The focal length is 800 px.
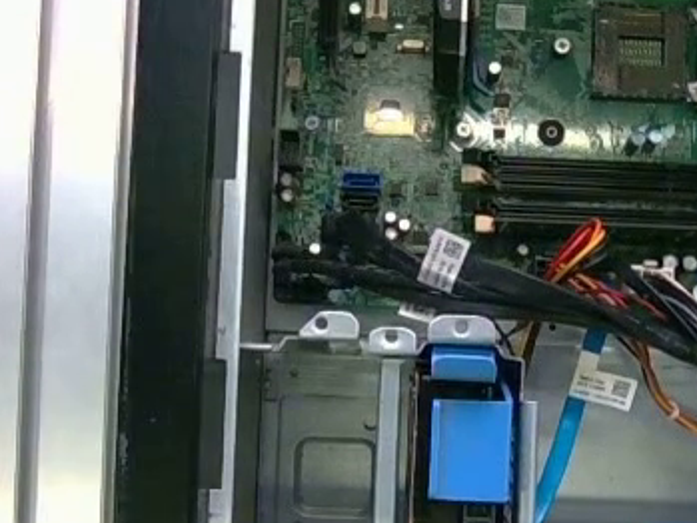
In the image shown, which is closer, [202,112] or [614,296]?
[202,112]

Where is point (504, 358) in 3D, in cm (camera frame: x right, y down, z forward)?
(4.2, 2.6, 21.0)

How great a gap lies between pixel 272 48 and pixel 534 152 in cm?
12.0

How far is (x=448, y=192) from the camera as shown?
1.146ft

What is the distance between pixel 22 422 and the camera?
37.4 centimetres

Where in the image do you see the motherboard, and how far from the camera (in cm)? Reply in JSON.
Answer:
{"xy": [592, 72], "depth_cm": 35.0}

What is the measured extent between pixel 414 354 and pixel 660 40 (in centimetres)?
22.6

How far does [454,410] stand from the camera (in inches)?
7.90

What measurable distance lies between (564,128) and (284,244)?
0.434 ft

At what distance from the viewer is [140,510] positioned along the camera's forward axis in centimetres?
18.8

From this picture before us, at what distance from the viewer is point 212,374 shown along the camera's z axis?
0.195 meters

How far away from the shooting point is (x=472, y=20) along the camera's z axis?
0.954 ft

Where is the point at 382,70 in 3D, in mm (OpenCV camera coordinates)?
(16, -83, 358)

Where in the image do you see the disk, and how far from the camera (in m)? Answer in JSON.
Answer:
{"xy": [466, 438], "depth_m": 0.200}

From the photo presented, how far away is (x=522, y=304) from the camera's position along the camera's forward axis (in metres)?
0.274

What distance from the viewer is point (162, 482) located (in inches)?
7.41

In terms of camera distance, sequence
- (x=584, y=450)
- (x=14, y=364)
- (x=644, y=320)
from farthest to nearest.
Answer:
(x=14, y=364) > (x=584, y=450) > (x=644, y=320)

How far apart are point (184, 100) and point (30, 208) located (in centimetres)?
21.6

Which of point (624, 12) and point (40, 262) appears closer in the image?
point (624, 12)
